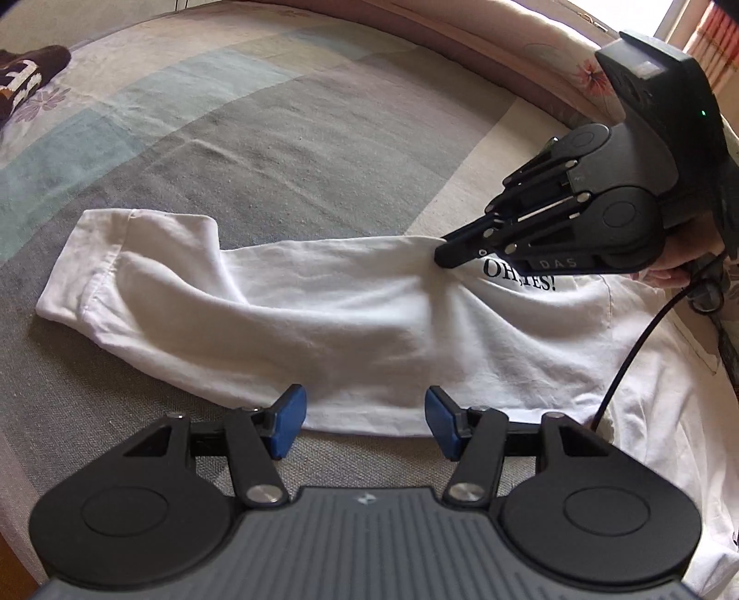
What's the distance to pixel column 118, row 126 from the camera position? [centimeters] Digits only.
25.7

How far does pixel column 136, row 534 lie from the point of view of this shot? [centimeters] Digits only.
4.1

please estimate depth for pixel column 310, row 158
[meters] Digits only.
0.270

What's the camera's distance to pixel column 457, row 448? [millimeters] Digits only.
96

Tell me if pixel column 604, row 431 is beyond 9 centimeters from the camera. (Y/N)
Y

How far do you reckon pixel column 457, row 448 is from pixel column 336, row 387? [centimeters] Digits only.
9.2

